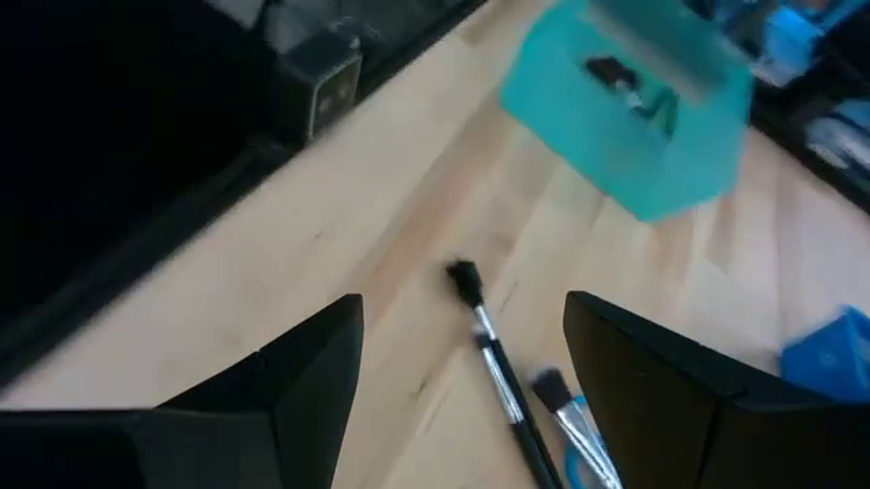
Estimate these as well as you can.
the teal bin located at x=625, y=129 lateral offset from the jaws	12.5 cm to the right
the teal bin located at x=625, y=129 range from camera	31.4 cm
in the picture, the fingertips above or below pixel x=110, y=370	above
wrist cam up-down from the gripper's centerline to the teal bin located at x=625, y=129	2.0 cm up
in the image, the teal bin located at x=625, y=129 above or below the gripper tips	above
